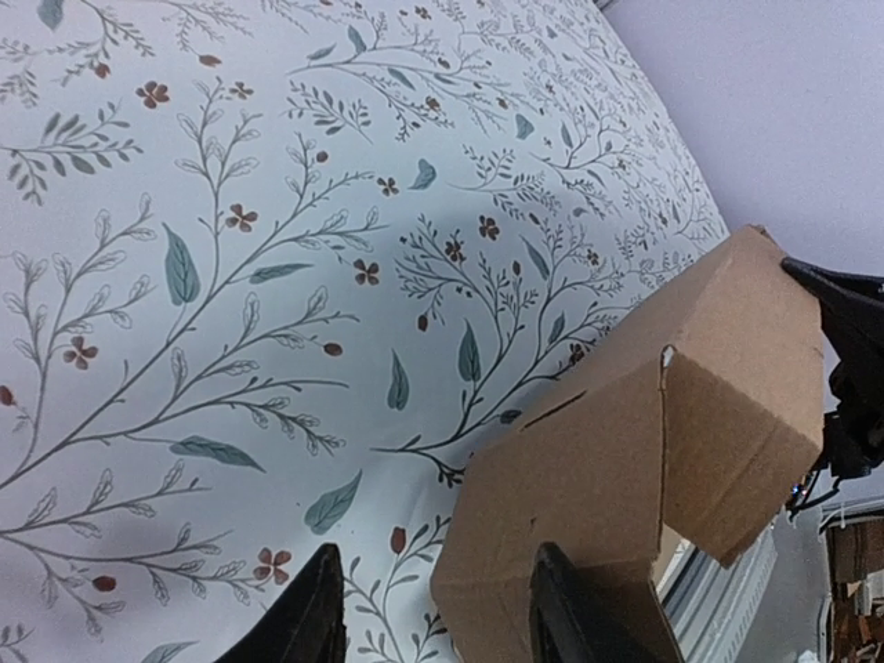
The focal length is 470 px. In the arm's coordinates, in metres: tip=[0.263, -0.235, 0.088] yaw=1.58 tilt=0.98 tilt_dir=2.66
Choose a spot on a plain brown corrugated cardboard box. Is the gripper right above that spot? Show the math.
Plain brown corrugated cardboard box: at (685, 424)
Spot straight below the gripper: (302, 537)
Error right in the picture ≈ 0.052 m
Error up in the picture ≈ 0.031 m
Picture right, in the arm's axes = (cos(yaw), sin(yaw)) = (cos(1.58), sin(1.58)) = (-0.009, 1.000)
Picture up, in the arm's axes = (-sin(yaw), cos(yaw)) = (-1.000, -0.009)
Move = error right × picture right + error up × picture up = 0.052 × (-0.009, 1.000) + 0.031 × (-1.000, -0.009) = (-0.031, 0.052) m
New position = tip + move = (0.263, -0.235) + (-0.031, 0.052) = (0.232, -0.183) m
Distance to move = √((-0.031)² + 0.052²) = 0.061 m
Lined up (within 0.02 m)? 0.061 ≥ 0.02, so no
